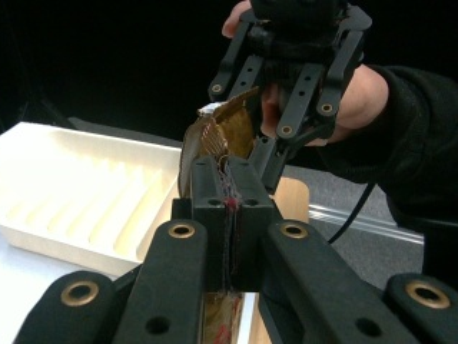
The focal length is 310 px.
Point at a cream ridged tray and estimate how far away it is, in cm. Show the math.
Pixel: (79, 189)
Opposite edges: (66, 260), (88, 133)
Size in pixels = sqrt((88 - 66)^2 + (260 - 133)^2) = 129 px
Actual size: about 16.4 cm
Depth = focal length * actual size / size in pixels = 310 * 16.4 / 129 = 39.4 cm
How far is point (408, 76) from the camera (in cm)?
24.9
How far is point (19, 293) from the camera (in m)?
0.324
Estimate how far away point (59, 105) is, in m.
1.425
